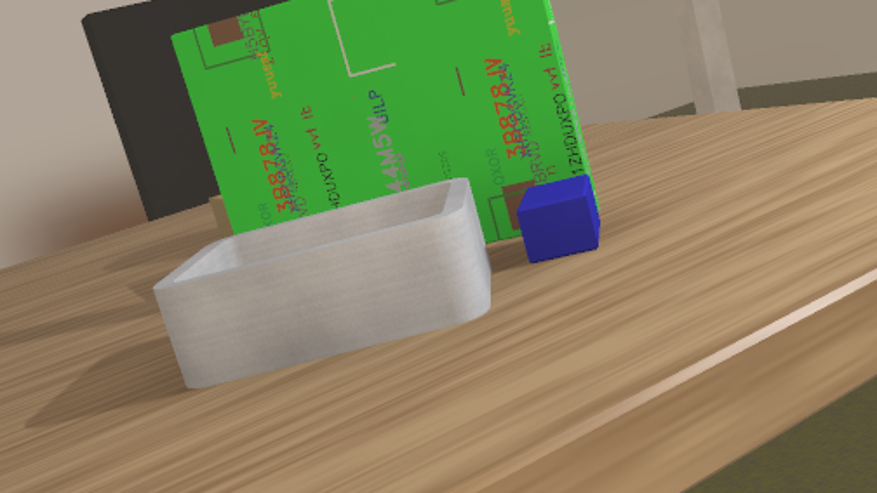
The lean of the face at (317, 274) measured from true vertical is 0°.
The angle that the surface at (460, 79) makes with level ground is 90°.
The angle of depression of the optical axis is 11°.
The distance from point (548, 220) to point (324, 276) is 0.10 meters.
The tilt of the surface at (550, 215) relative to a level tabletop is 89°.
